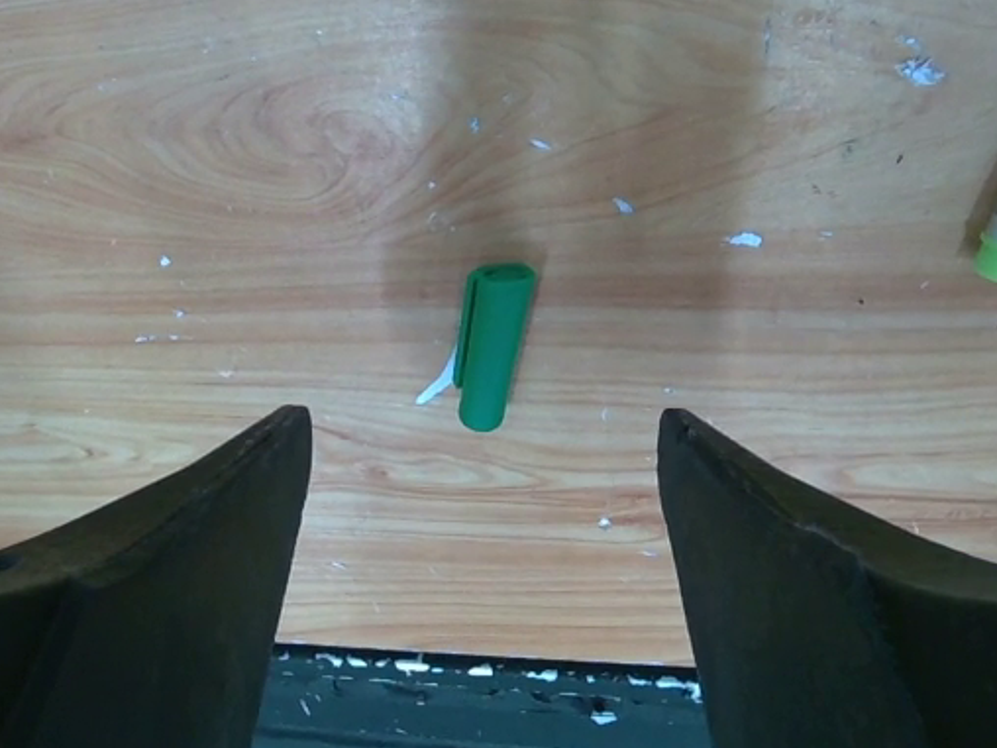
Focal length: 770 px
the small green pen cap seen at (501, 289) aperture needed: 15 millimetres
